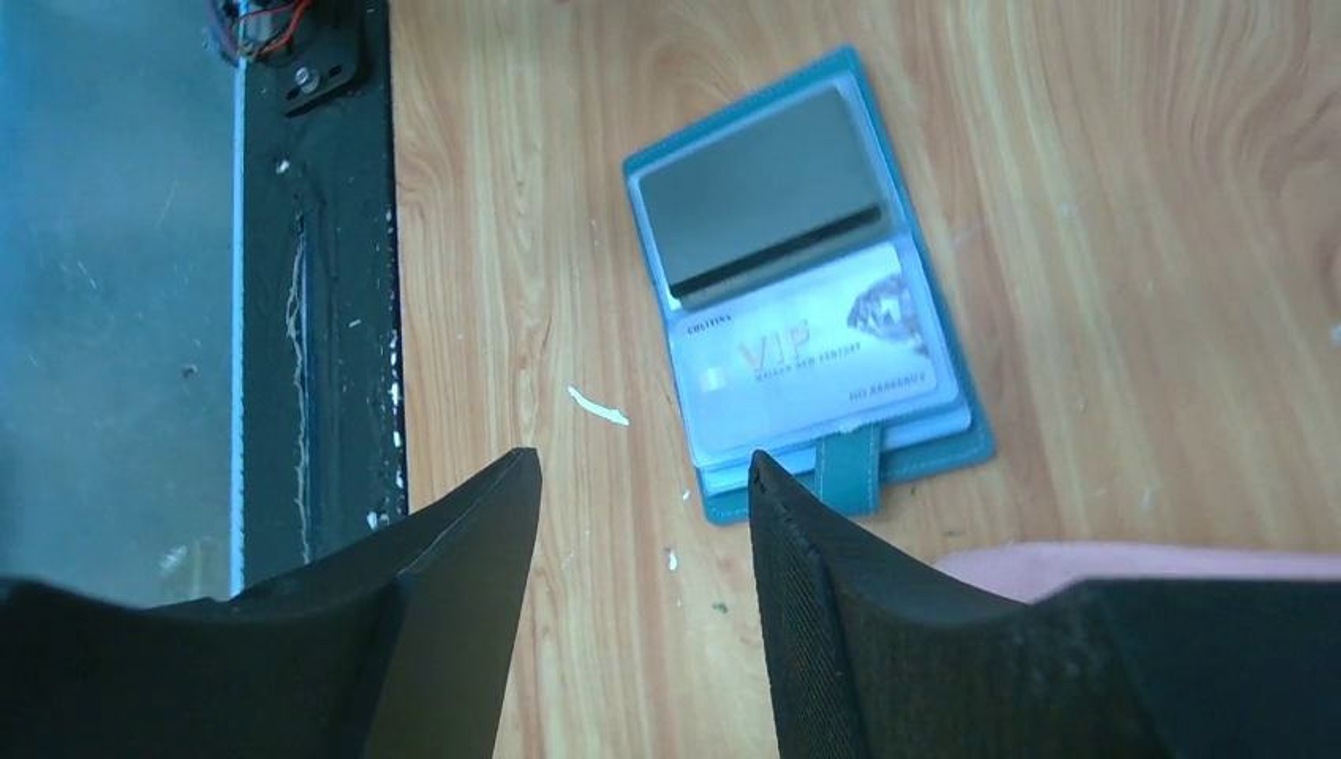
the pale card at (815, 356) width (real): 6 cm.
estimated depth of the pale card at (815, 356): 24 cm.
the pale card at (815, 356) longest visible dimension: 9 cm.
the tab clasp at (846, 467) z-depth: 23 cm.
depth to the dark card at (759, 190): 26 cm.
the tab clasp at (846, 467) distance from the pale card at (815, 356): 4 cm.
